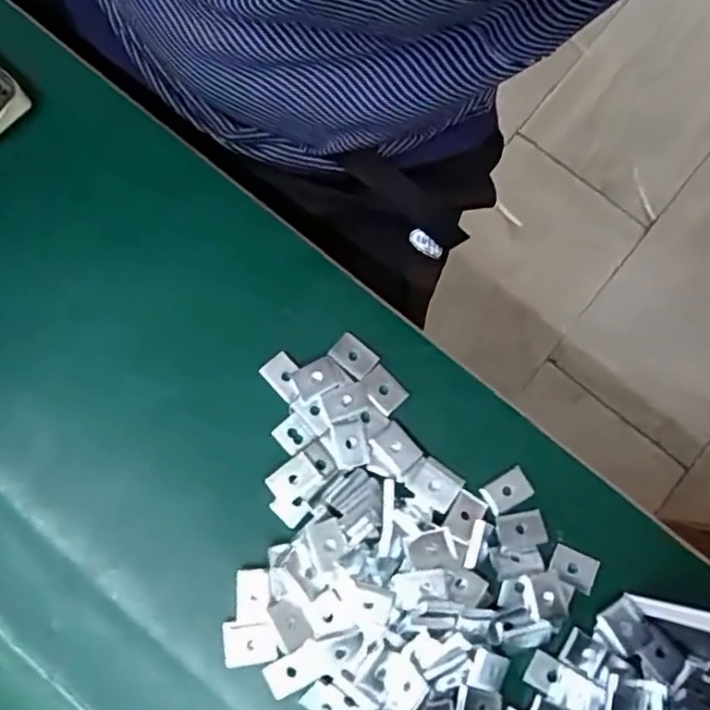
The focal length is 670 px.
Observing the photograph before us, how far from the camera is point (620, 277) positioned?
1.16 m

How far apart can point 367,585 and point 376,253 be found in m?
0.28

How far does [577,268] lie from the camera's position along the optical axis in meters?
1.18

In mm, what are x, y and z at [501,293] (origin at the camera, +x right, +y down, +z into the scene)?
(263, -110, 1198)

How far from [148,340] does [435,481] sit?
22.2 cm

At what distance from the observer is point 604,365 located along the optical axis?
114.6cm

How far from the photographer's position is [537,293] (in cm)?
118.6

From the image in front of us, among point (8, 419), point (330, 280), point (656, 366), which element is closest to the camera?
point (8, 419)

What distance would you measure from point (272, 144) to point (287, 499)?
0.28 metres

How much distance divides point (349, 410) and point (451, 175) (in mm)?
273

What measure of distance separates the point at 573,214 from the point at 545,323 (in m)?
0.21

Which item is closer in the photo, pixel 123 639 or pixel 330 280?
pixel 123 639

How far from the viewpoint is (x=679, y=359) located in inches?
44.11

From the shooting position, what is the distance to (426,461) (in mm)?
411

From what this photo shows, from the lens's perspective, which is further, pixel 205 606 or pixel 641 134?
pixel 641 134

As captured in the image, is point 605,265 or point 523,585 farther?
point 605,265

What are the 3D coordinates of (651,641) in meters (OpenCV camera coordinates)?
(0.173, 0.167, 0.389)

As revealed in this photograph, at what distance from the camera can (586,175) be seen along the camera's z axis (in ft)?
3.92

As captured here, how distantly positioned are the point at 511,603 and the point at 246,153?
38.5 centimetres

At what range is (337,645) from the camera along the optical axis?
1.253ft

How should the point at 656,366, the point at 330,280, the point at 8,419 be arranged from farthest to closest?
the point at 656,366 → the point at 330,280 → the point at 8,419

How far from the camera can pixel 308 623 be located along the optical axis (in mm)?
383

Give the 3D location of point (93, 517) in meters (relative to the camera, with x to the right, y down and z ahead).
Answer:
(-0.160, 0.100, 0.410)
